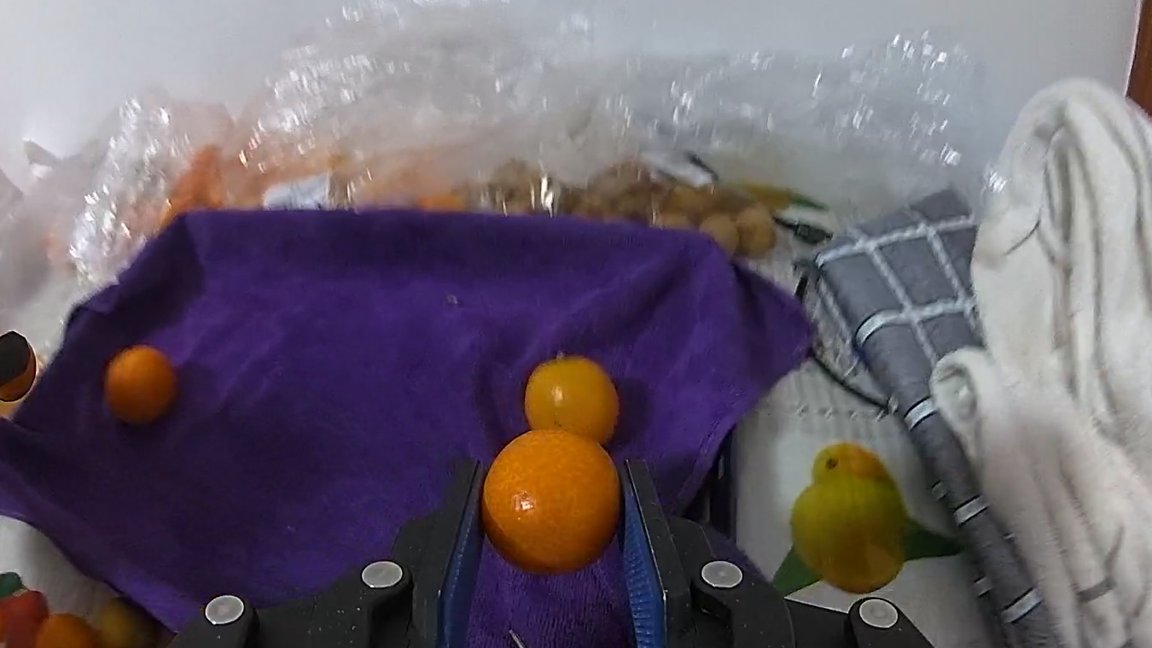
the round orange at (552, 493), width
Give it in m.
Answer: approximately 0.028 m
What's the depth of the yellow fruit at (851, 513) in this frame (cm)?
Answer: approximately 16.6 cm
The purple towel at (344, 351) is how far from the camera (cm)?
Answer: approximately 22.9 cm
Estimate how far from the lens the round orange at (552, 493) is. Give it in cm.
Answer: approximately 10.1 cm
